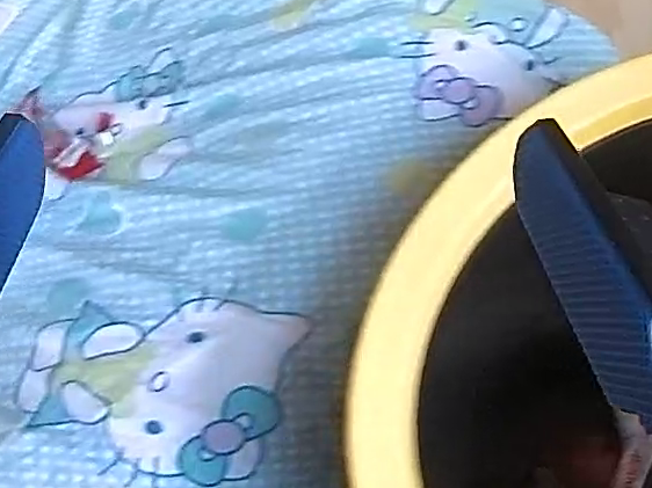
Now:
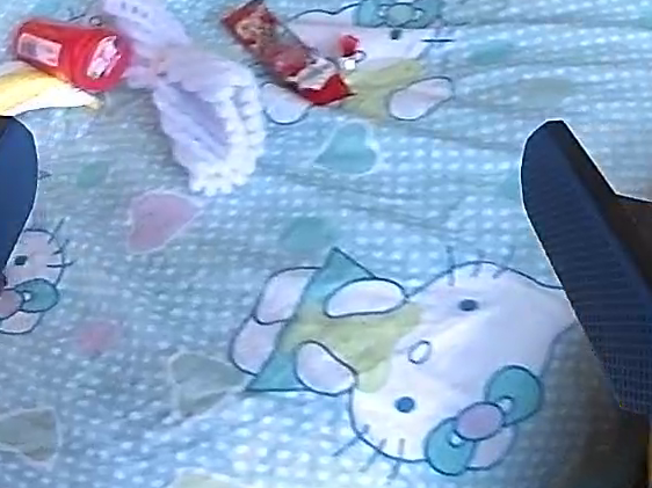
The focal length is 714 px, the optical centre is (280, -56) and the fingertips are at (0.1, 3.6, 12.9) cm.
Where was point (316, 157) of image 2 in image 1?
[76, 225]
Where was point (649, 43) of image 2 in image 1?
[361, 72]
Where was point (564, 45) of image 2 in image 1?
[281, 89]
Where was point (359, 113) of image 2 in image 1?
[109, 181]
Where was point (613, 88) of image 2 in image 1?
[325, 122]
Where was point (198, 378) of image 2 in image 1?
out of view
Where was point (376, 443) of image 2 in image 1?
[134, 462]
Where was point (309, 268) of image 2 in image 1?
[66, 320]
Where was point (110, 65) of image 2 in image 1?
out of view
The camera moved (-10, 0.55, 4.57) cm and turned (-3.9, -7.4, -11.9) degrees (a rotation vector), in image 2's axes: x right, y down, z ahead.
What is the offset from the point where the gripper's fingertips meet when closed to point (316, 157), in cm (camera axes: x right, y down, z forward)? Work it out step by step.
Same point in image 1: (76, 225)
Lens distortion: too large to triangulate
Estimated depth ~ 30.8 cm
Right of the camera ~ 1.6 cm
Down from the camera ~ 9.5 cm
Offset = (right, down, depth) - fingertips = (1.6, 9.5, 30.8) - (0.1, 3.6, 12.9) = (1.5, 5.9, 17.9) cm
Between the fingers? no
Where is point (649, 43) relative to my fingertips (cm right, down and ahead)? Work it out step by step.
Same point in image 1: (361, 72)
Lens distortion: too large to triangulate
Estimated depth ~ 30.4 cm
Right of the camera ~ 17.5 cm
Down from the camera ~ 4.7 cm
Offset = (right, down, depth) - fingertips = (17.5, 4.7, 30.4) - (0.1, 3.6, 12.9) = (17.4, 1.1, 17.5) cm
Between the fingers? no
